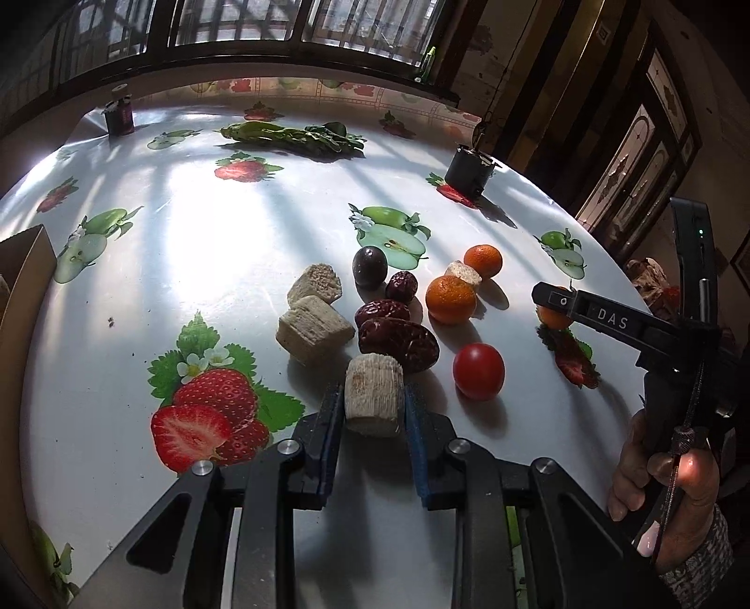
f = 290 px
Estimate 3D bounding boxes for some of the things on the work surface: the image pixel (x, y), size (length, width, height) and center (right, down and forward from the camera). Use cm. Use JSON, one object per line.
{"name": "red cherry tomato", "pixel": [478, 369], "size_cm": [2.9, 2.3, 2.5], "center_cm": [5.5, 3.9, 14.8]}

